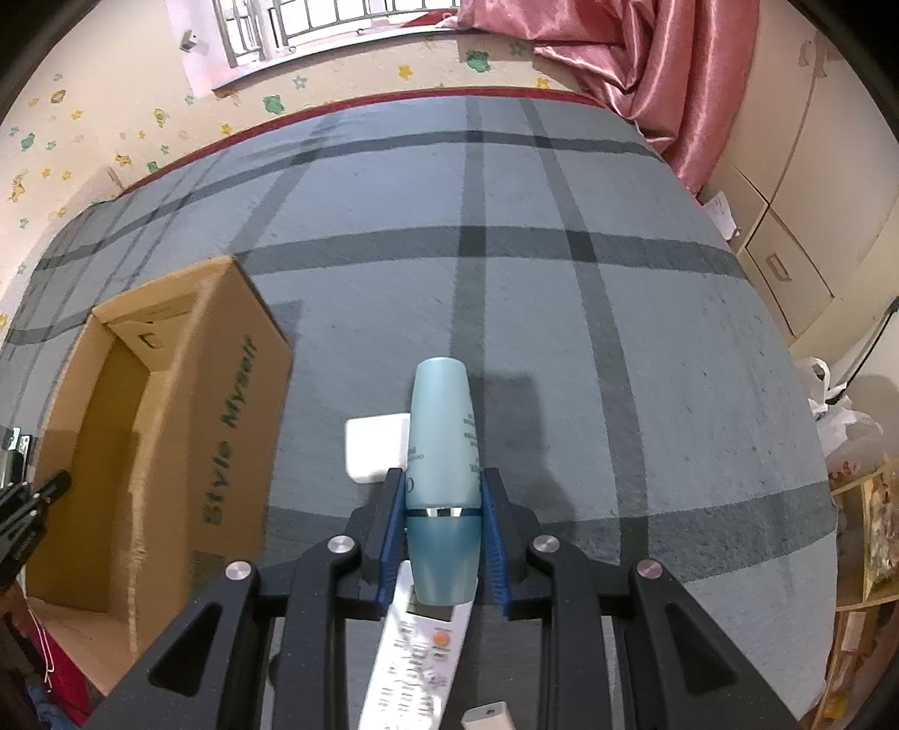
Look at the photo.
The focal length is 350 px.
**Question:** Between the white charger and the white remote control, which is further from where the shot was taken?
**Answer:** the white charger

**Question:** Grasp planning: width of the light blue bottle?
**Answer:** 2.5 cm

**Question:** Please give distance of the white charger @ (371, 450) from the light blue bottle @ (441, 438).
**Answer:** 11.9 cm

